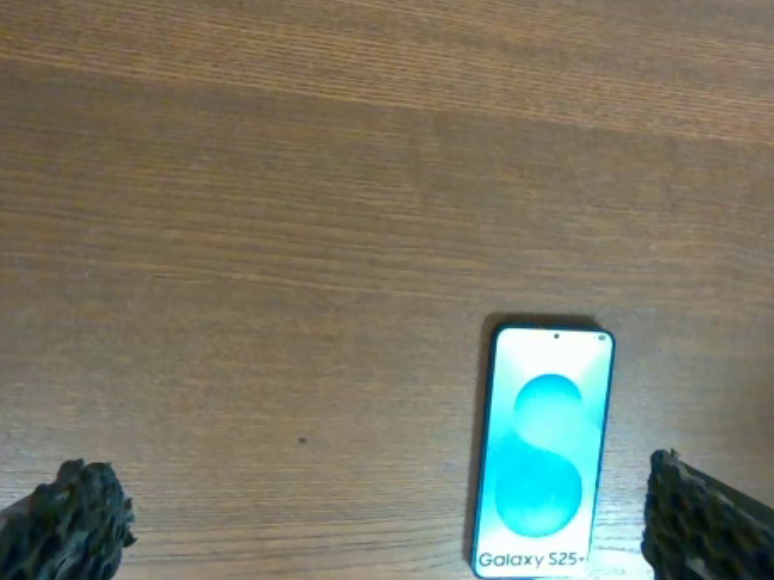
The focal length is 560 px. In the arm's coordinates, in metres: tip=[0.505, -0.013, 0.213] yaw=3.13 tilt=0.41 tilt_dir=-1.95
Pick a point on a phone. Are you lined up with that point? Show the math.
Phone: at (541, 453)
Where the gripper would land: (328, 326)
Gap right in the image ≈ 0.127 m
Gap up in the image ≈ -0.077 m
Image right, in the arm's axes = (cos(yaw), sin(yaw)) = (cos(3.13), sin(3.13)) = (-1.000, 0.012)
Image up, in the arm's axes = (-sin(yaw), cos(yaw)) = (-0.012, -1.000)
Move = gap right · image right + gap up · image up = 0.127 · (-1.000, 0.012) + (-0.077) · (-0.012, -1.000) = (-0.126, 0.079) m
New position = tip + move = (0.505, -0.013) + (-0.126, 0.079) = (0.379, 0.066) m
Distance to move = √((-0.126)² + 0.079²) = 0.149 m
Lined up (within 0.02 m)? 0.149 ≥ 0.02, so no
